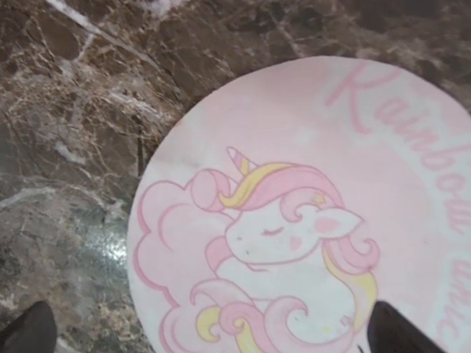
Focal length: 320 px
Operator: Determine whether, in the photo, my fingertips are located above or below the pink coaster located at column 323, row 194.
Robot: below
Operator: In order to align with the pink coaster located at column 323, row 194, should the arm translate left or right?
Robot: right
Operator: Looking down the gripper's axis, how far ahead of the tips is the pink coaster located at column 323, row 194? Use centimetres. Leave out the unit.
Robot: 5.7
